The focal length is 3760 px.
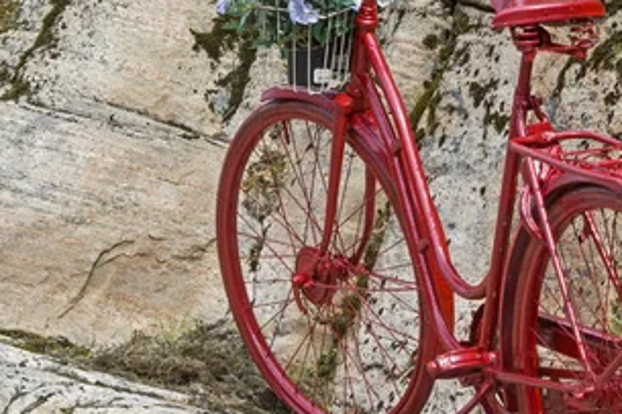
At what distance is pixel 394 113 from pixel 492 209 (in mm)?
1514

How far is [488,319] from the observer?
9078 mm

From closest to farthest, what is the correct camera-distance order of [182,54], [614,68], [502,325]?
[502,325] → [614,68] → [182,54]

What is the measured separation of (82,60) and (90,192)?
0.69 metres

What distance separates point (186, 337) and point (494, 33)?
144cm

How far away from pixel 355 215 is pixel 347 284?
4.26 ft

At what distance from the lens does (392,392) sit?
11.5 metres

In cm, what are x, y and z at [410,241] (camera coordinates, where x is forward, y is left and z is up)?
(972, -26, -9)

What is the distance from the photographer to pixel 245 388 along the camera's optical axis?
11.7 meters

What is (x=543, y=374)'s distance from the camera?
892 centimetres

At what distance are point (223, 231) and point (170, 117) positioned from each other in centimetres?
163

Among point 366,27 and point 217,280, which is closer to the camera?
point 366,27

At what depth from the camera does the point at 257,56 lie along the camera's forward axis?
1326 centimetres

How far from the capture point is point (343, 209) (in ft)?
39.7

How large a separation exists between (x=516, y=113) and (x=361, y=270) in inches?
73.7

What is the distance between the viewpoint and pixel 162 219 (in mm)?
12572

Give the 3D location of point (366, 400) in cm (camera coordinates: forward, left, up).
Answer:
(1172, -17, -60)

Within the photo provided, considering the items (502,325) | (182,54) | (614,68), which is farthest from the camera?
(182,54)

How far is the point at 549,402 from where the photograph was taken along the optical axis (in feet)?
29.1

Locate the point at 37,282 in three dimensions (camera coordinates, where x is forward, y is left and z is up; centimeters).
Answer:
(1229, 89, -25)

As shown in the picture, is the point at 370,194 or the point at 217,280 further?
the point at 217,280

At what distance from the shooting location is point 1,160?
12.6 meters

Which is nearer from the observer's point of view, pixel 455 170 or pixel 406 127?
pixel 406 127
